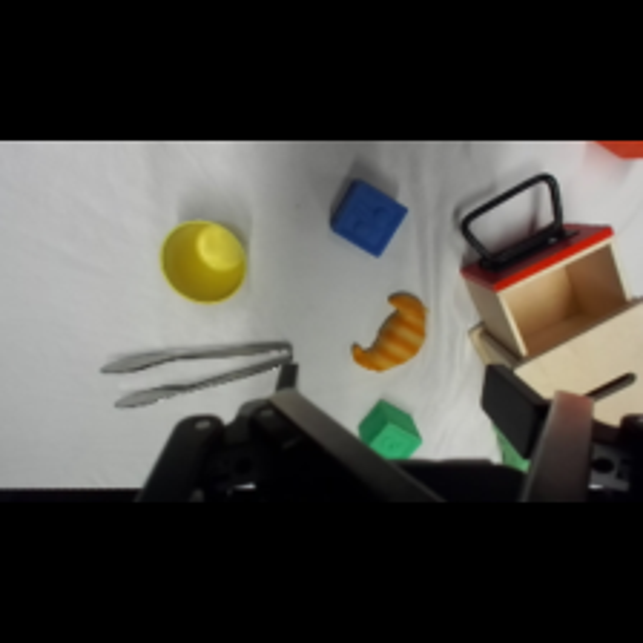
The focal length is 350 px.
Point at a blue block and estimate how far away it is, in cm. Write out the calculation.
Pixel: (365, 216)
Opposite edges: (343, 203), (392, 233)
Apparent size = sqrt((392 - 343)^2 + (233 - 203)^2) = 57 px
True size ≈ 5.9 cm
Distance from the camera = focal length * true size / apparent size = 350 * 5.9 / 57 = 36.2 cm
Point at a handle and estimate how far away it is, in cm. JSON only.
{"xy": [555, 231], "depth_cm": 36.8}
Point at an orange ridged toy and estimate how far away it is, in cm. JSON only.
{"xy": [403, 337], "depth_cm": 42.9}
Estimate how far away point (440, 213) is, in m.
0.401
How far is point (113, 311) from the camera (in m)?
0.428
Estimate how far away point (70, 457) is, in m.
0.507
